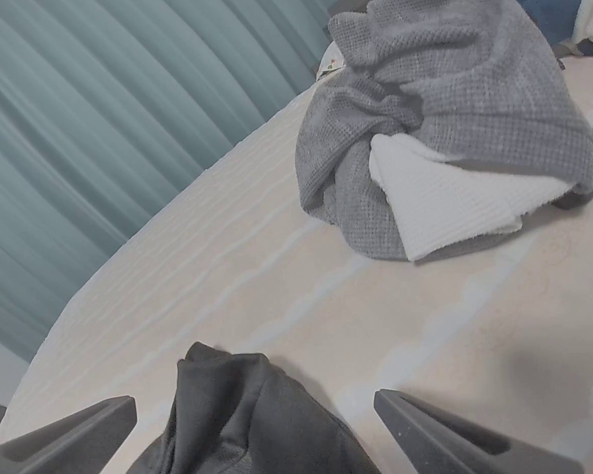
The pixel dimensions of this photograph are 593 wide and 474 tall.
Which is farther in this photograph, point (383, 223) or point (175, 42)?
point (175, 42)

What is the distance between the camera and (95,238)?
3.954 ft

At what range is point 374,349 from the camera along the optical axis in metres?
0.126

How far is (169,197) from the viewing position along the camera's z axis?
4.159 feet

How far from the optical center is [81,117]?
0.958m

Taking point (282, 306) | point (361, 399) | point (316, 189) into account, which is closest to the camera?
point (361, 399)

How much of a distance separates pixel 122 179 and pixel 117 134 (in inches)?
9.08

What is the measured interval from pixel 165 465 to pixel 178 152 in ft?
4.361

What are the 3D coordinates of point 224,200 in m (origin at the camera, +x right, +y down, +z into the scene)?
(-0.133, -0.069, 0.477)

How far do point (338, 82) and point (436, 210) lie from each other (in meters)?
0.148

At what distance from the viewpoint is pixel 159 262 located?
0.444 m

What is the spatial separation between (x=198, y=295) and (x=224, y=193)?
30.0cm

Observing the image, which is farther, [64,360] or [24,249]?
[24,249]

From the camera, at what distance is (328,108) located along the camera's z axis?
8.09 inches

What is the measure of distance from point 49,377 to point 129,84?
1.238m

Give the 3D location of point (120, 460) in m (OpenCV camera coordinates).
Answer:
(-0.135, 0.179, 0.132)

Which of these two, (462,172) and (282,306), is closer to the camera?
(462,172)

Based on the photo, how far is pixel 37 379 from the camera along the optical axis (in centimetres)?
42.6

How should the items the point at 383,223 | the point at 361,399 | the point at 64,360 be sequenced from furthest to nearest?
the point at 64,360 > the point at 383,223 > the point at 361,399

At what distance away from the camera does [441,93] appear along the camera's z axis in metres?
0.116

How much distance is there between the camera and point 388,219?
6.30 inches

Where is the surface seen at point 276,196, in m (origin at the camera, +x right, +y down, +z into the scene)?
(-0.026, -0.053, 0.345)

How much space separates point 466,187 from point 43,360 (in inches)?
40.65
